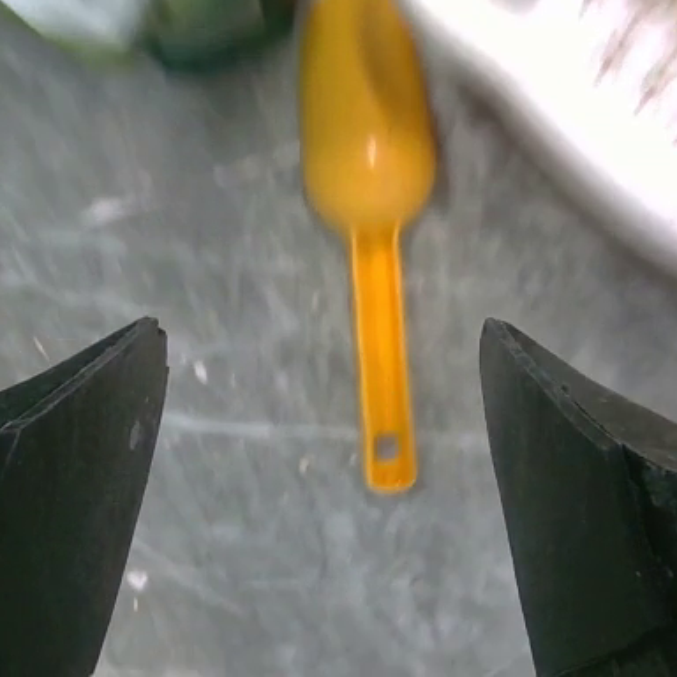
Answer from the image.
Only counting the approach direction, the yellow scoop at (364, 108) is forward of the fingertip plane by 147 millimeters.
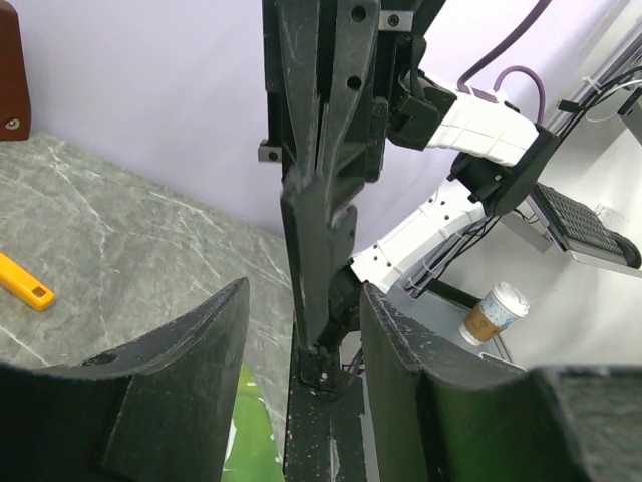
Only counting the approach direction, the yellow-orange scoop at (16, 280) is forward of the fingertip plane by 161 millimeters.
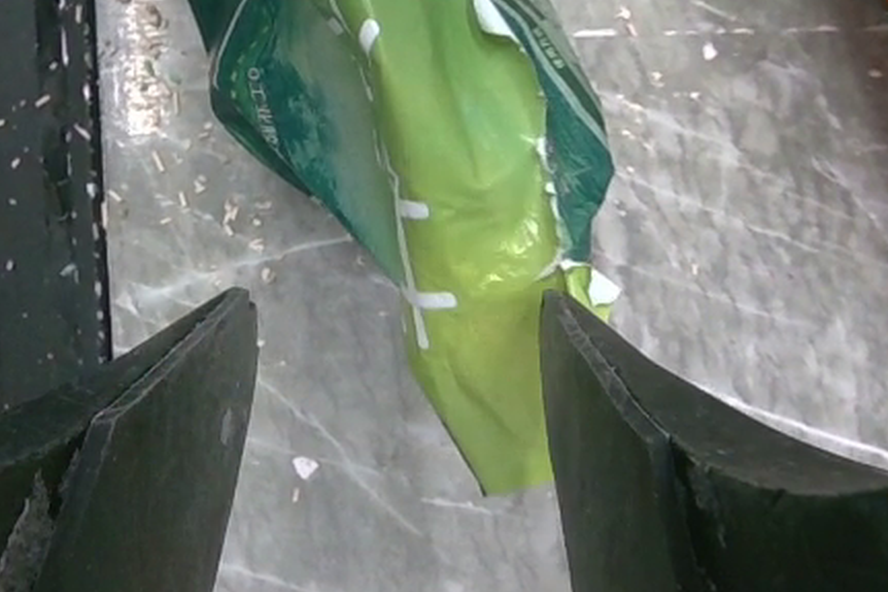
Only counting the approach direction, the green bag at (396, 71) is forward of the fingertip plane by 26 millimeters.
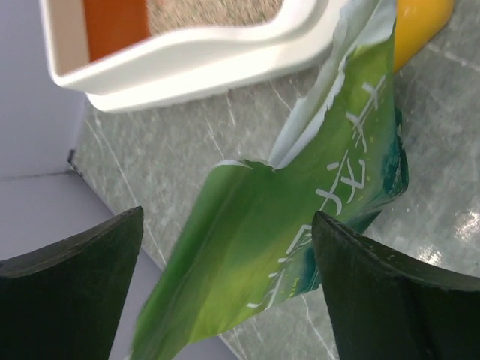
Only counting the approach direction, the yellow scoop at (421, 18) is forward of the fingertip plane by 211 millimeters.
